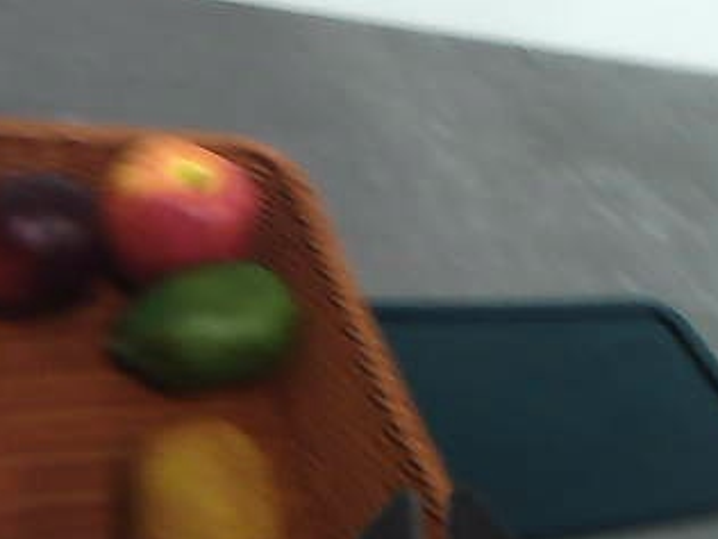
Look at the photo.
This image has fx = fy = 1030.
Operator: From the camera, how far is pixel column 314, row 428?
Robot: 45.9 centimetres
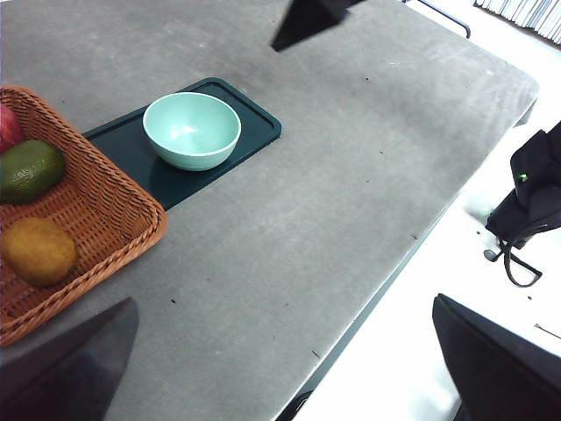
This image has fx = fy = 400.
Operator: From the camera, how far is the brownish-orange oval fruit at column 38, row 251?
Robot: 36.8 centimetres
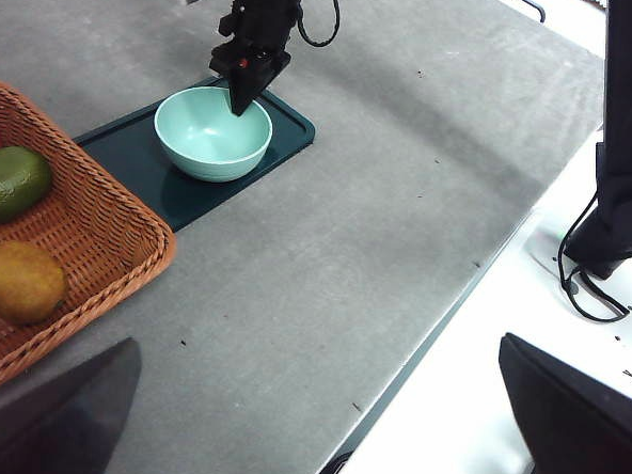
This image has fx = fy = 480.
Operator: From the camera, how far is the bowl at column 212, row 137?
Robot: 56.3 centimetres
